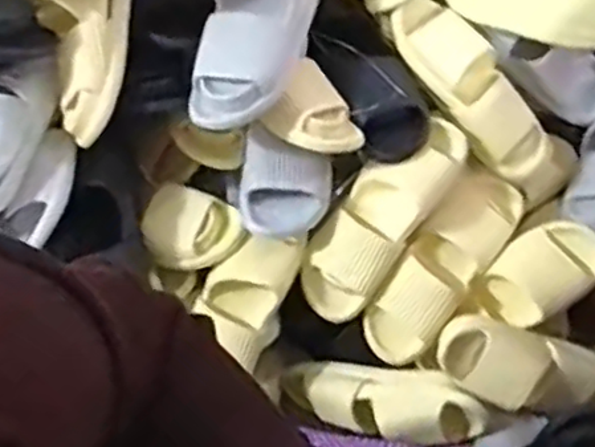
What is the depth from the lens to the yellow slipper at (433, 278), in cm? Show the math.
Opposite edges: (502, 179), (376, 357)
Real size across the line of sight: about 29.0 cm
Size in pixels = sqrt((502 - 376)^2 + (357 - 179)^2) = 218 px
Focal length: about 770 px
Distance from the camera = focal length * real size / size in pixels = 770 * 29.0 / 218 = 102.4 cm
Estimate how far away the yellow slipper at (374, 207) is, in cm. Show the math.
Opposite edges: (449, 121), (312, 310)
Real size across the line of sight: about 30.2 cm
Size in pixels = sqrt((449 - 312)^2 + (310 - 121)^2) = 233 px
Distance from the camera = focal length * real size / size in pixels = 770 * 30.2 / 233 = 99.8 cm
